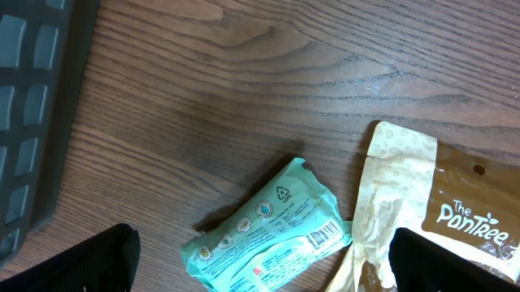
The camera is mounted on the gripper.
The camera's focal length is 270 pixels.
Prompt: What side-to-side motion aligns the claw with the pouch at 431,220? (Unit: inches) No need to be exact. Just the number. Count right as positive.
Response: +4

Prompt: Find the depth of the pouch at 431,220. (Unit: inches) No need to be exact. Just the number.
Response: 7

